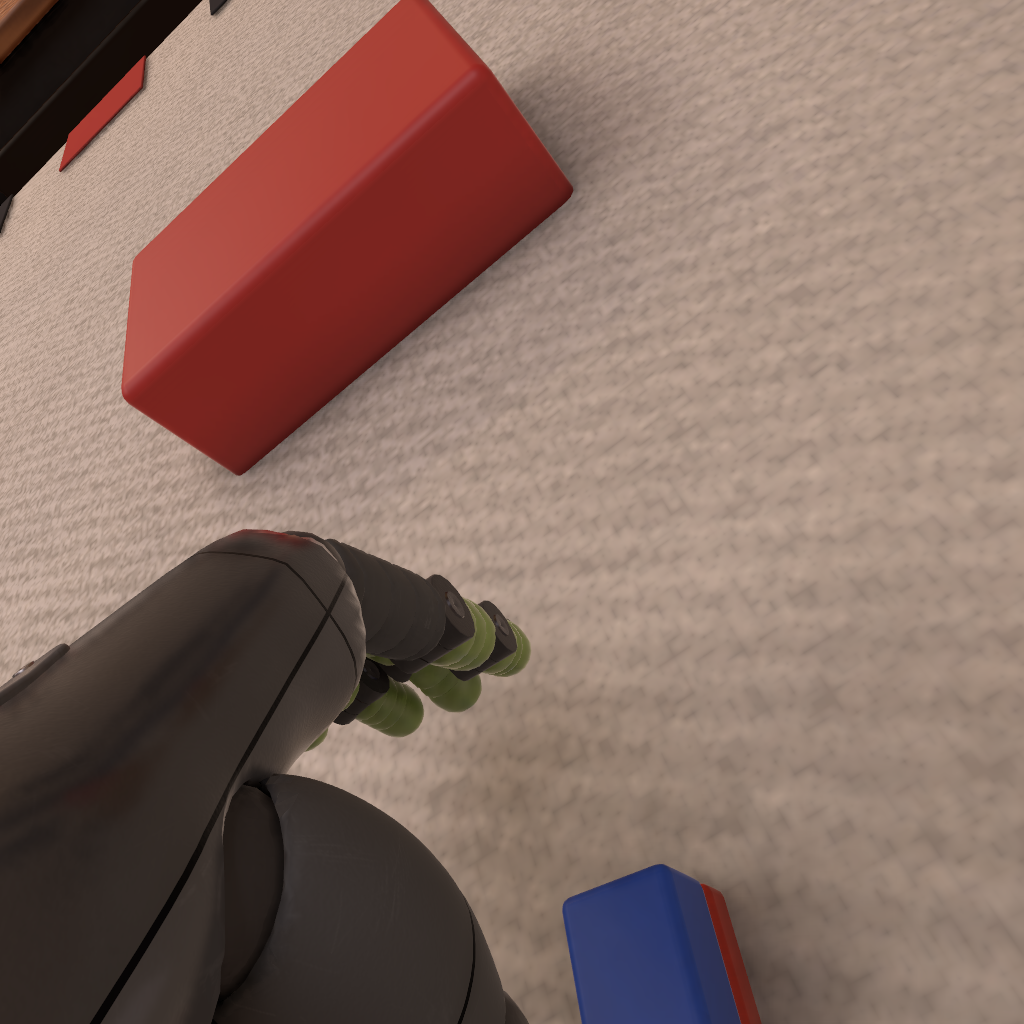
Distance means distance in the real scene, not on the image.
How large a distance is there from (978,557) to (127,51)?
215.1 cm

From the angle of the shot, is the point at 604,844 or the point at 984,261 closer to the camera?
the point at 604,844

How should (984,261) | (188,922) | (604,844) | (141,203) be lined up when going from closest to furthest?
1. (188,922)
2. (604,844)
3. (984,261)
4. (141,203)

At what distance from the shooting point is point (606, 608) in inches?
11.26

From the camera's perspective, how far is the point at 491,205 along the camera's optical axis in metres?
0.417

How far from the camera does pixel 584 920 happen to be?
20.2 centimetres

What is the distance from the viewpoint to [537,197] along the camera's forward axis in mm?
421

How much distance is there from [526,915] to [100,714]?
0.192m

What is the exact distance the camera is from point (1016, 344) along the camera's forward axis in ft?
0.814

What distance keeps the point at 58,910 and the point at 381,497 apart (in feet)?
1.069

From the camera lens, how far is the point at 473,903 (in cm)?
26.0

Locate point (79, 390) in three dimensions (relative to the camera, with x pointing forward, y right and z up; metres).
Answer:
(0.720, -0.361, 0.101)

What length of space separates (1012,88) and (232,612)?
0.321 metres

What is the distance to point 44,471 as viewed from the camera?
2.200ft

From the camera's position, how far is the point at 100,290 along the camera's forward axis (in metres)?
0.836

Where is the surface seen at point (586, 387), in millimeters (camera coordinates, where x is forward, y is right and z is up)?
(348, 30, 50)

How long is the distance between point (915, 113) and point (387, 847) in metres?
0.330

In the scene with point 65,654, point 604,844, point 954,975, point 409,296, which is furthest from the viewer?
point 409,296

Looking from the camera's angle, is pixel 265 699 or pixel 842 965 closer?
pixel 265 699

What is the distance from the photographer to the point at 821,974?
19.8 cm

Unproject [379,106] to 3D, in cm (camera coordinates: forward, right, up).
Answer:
(41.9, -6.4, 19.7)

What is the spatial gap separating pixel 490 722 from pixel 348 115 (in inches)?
12.55

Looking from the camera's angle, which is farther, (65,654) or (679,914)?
(679,914)
